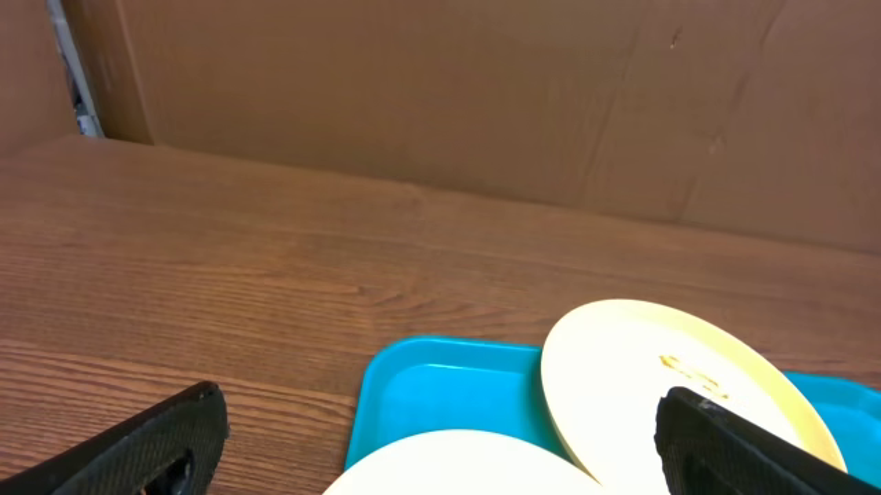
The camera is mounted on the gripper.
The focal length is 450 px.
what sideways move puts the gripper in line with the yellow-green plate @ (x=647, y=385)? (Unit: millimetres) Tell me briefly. Looks like 147 mm right.
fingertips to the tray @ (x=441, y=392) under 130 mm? No.
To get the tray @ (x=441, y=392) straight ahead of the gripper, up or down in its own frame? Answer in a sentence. Move down.
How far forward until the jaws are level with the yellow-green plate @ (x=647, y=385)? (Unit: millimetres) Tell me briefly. Approx. 172 mm.
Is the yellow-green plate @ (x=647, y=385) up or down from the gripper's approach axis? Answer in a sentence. Move down.
